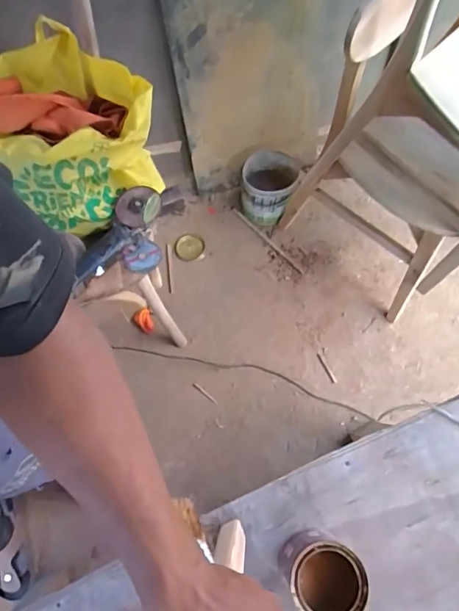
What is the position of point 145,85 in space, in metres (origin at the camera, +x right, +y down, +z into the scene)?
(-0.158, -0.414, 0.830)

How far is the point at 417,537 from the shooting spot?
764 millimetres

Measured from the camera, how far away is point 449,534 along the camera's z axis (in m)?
0.768

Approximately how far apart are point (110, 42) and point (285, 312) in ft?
3.026

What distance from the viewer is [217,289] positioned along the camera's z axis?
1492 mm

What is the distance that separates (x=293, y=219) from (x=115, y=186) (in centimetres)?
71.3

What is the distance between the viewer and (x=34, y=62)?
2.972ft

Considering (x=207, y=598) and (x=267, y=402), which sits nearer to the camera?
(x=207, y=598)

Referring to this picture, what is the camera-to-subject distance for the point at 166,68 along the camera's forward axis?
1224mm

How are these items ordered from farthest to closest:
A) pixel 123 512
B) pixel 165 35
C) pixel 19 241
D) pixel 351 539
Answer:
pixel 165 35 → pixel 351 539 → pixel 123 512 → pixel 19 241

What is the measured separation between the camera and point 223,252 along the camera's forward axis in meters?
1.544

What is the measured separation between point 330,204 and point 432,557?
93.4 cm

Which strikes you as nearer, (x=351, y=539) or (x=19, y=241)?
(x=19, y=241)

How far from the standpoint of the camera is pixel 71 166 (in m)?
0.800

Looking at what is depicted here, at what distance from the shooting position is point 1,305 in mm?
256

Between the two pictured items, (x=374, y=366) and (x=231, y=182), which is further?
(x=231, y=182)

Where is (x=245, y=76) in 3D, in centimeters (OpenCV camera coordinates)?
(4.6, -67.5, 129.6)

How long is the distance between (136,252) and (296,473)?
560mm

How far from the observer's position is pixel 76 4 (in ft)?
2.580

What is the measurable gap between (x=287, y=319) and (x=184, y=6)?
35.48 inches

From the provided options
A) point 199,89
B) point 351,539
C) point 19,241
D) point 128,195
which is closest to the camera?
point 19,241

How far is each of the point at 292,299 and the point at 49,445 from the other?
1207 millimetres

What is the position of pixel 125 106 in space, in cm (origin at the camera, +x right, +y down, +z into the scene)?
(-21.0, -40.2, 89.1)
